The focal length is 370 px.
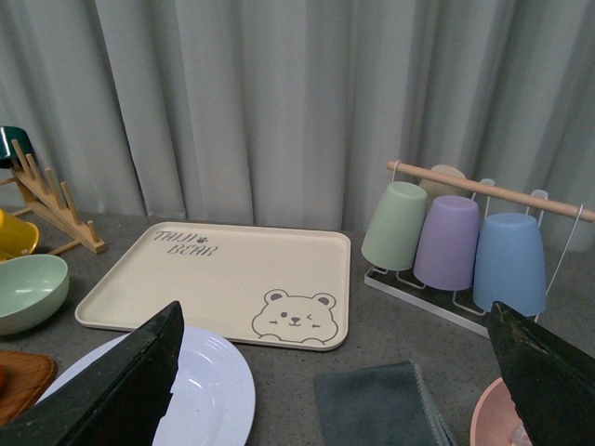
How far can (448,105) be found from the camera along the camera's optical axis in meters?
0.610

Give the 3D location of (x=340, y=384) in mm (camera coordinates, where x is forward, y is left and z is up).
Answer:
(414, -48, -176)

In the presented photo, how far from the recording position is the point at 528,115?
584mm

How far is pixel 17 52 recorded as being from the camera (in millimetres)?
644

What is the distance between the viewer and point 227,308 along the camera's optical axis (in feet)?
1.755

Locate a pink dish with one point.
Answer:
[498, 419]

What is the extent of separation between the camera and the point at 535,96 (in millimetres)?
567

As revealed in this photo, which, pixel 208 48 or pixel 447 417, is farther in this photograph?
pixel 208 48

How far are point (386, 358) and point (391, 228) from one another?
0.166m

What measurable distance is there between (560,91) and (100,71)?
2.433 ft

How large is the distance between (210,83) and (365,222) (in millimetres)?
374

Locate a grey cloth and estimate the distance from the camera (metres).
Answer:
(377, 405), 0.389 metres

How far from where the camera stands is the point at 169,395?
0.303 feet

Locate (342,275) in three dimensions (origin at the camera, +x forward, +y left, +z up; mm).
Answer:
(599, -72, -78)

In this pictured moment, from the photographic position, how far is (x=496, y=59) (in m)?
0.564

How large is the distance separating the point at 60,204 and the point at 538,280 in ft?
2.592

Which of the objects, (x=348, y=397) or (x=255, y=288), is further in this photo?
(x=255, y=288)

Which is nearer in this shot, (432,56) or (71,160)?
(432,56)

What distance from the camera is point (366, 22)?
1.836ft
